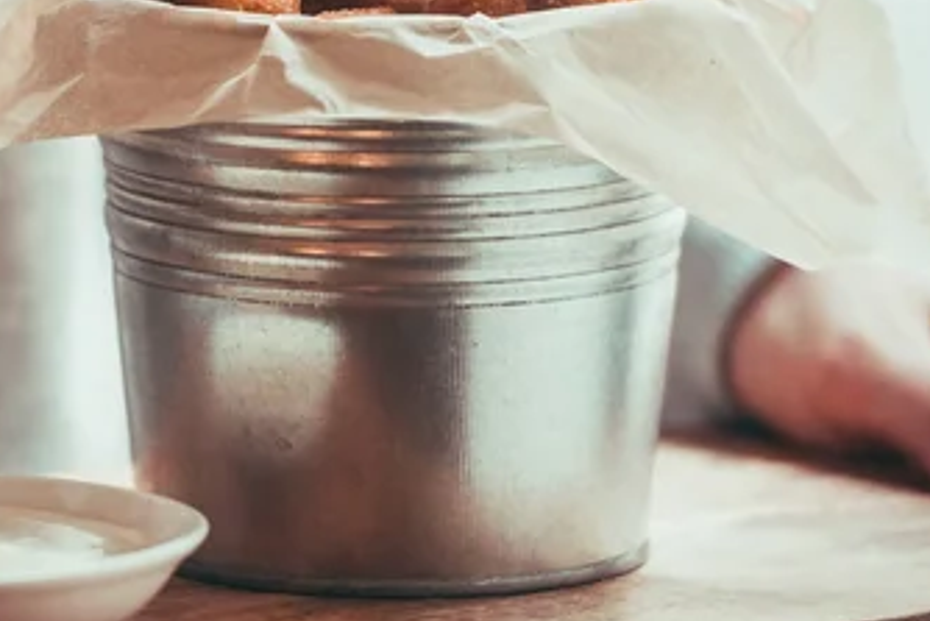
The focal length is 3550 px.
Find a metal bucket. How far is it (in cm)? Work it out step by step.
Position in the image: (393, 352)
Edges: (115, 268), (655, 430)
Span in the image = √((655 - 115)² + (430 - 268)²) = 564 px
Actual span ≈ 11.1 cm
Distance = focal length · actual span / span in the image = 3550 · 11.1 / 564 = 69.9 cm
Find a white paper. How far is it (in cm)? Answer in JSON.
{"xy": [583, 79], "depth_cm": 68.6}
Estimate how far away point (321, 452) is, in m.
0.699
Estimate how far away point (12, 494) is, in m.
0.686
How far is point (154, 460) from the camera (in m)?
0.726
